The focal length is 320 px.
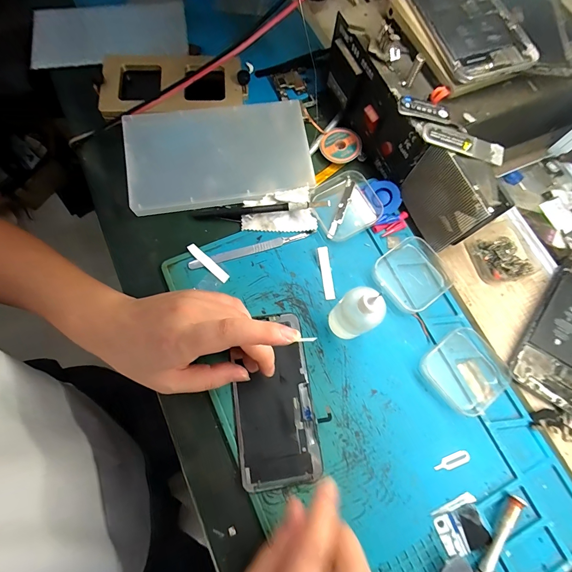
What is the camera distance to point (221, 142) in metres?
0.323

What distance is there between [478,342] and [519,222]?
146 millimetres

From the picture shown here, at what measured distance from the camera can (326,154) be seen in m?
0.344

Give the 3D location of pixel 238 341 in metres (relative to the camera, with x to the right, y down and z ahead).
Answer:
(-0.032, 0.037, 0.211)

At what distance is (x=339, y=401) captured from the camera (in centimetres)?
28.2

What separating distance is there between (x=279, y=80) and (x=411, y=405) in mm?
375

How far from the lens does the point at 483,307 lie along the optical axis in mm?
323

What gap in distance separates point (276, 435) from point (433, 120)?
295mm

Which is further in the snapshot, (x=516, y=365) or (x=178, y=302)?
(x=516, y=365)

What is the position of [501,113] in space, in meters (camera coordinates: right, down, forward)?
(0.189, -0.152, 0.283)

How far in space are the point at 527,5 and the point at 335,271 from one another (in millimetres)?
291

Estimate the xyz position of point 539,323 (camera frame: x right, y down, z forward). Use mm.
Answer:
(242, 36, 306)

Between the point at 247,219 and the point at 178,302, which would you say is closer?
the point at 178,302

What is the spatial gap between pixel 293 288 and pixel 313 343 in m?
0.057

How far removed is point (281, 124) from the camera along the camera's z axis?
13.10 inches

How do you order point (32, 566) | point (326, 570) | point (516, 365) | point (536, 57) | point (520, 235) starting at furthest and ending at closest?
point (520, 235) > point (516, 365) > point (536, 57) > point (32, 566) > point (326, 570)

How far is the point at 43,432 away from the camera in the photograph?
277mm

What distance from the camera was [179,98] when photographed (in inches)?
13.12

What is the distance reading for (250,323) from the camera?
0.695 feet

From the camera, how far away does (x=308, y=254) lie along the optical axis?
32.1cm

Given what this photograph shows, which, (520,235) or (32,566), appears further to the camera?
(520,235)

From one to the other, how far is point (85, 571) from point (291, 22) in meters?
0.564

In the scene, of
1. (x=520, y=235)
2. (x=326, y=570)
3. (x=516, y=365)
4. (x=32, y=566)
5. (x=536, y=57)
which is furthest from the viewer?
(x=520, y=235)
